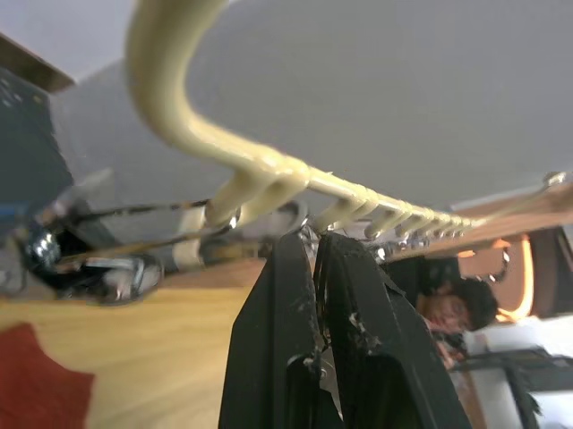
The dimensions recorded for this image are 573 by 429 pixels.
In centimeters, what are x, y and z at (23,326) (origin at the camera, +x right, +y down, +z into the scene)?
(-16.9, 7.4, 22.5)

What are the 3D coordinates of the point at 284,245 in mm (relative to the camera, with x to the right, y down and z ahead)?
(0, 7, 79)

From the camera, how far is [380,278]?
7.1cm

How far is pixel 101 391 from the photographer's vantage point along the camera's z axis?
0.267 metres

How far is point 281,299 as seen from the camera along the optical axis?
65 millimetres

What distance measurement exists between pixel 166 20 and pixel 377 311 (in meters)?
0.077

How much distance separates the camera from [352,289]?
0.067m

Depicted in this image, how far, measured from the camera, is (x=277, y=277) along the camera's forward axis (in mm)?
71

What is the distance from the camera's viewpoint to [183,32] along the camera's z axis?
0.072 meters

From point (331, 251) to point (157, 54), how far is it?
0.222 ft

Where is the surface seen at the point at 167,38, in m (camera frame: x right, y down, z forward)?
(-0.029, -0.043, 0.086)

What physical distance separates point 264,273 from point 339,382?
0.025m

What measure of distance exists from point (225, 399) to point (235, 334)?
0.011 metres

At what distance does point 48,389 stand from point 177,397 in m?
0.133

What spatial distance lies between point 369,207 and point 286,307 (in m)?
0.049

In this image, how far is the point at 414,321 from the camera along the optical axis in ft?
0.214

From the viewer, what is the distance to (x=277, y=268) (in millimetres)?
73

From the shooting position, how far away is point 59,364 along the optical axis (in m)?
0.240
